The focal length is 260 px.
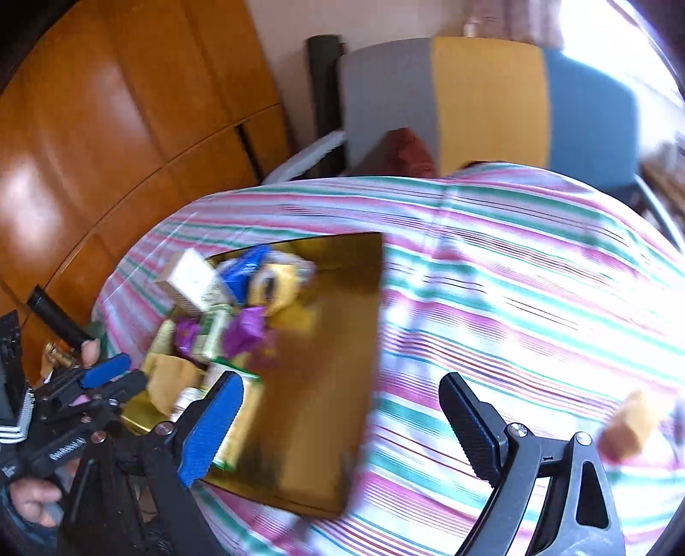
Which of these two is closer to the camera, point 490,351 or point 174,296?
point 490,351

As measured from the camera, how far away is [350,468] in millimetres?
182

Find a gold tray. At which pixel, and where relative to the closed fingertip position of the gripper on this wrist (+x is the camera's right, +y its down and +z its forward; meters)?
(343, 248), offset (0.002, -0.096, 0.179)

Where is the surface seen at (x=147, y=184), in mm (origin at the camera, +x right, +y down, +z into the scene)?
(-720, -426, 714)

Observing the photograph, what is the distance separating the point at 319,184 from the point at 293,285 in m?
0.320

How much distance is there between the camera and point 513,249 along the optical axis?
292 millimetres

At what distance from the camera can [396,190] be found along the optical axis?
43.0cm

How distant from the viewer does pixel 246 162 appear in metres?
1.096

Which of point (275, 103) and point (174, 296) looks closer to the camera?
point (174, 296)

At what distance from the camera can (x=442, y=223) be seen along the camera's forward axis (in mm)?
353

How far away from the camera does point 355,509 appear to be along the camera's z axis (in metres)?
0.157

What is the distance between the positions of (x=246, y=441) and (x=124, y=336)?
376mm

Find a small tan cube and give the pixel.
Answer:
[629, 424]

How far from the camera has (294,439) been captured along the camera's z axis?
210 mm

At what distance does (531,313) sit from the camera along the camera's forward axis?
0.230 metres

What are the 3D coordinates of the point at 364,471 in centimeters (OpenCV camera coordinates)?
(1.9, 13.8, 17.8)

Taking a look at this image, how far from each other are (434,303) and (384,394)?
0.372 ft

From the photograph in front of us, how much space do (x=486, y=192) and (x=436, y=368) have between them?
0.308 meters
